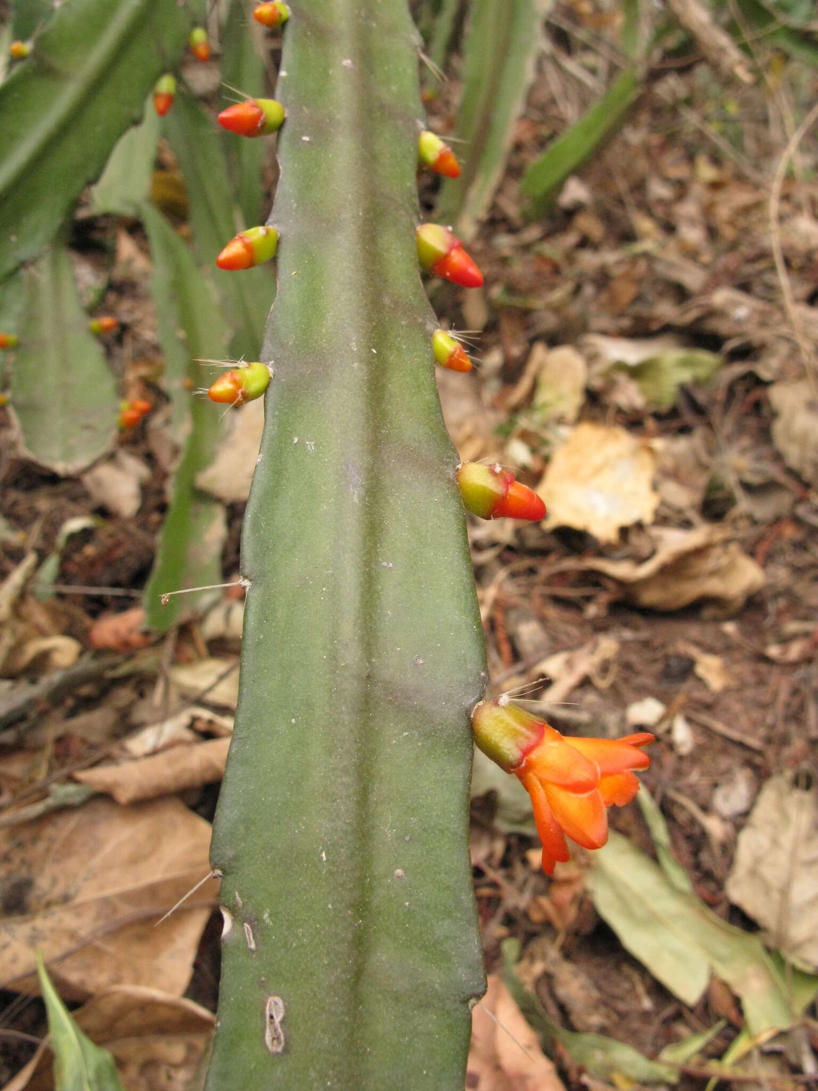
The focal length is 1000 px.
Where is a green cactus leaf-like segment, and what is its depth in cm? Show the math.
Pixel: (191, 418)
Opposite edges: (158, 212), (188, 611)
Span in pixels = sqrt((188 - 158)^2 + (611 - 212)^2) = 400 px
Real span: about 12.9 cm
Distance = focal length * real span / span in pixels = 1000 * 12.9 / 400 = 32.2 cm
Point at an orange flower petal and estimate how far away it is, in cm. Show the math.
Pixel: (546, 826)
Opposite edges: (530, 774), (553, 873)
Span in pixels = sqrt((553 - 530)^2 + (873 - 774)^2) = 102 px
Real span: about 1.9 cm
Distance = focal length * real span / span in pixels = 1000 * 1.9 / 102 = 18.6 cm
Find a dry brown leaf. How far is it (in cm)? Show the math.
Pixel: (686, 572)
Opposite edges: (579, 565), (762, 572)
Span in pixels = sqrt((762 - 579)^2 + (572 - 565)^2) = 183 px
Real span: about 6.5 cm
Distance = focal length * real span / span in pixels = 1000 * 6.5 / 183 = 35.5 cm
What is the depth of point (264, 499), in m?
0.19
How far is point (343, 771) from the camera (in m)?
0.18
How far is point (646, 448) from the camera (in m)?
0.39
